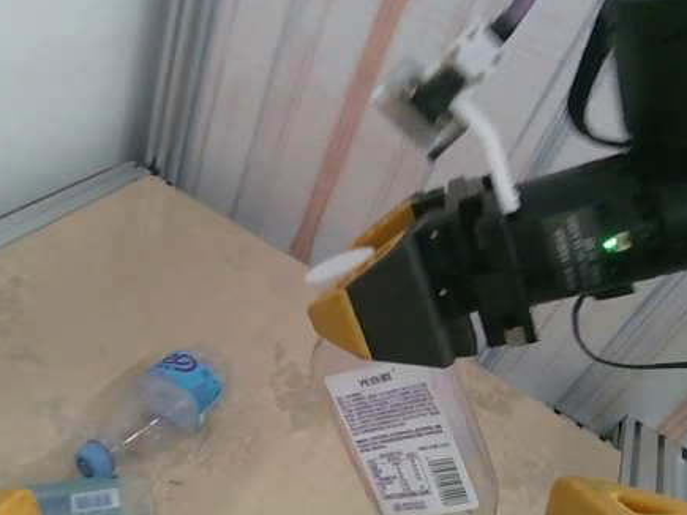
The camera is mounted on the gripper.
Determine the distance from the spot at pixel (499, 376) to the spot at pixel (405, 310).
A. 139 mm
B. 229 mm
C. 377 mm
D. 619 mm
D
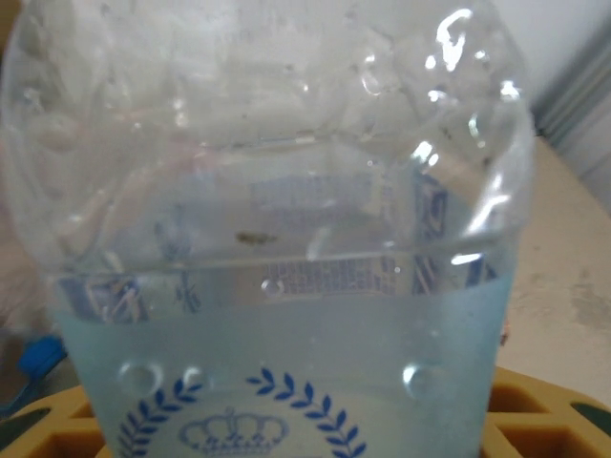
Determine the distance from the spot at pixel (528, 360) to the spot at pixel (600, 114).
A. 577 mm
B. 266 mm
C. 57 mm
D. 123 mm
A
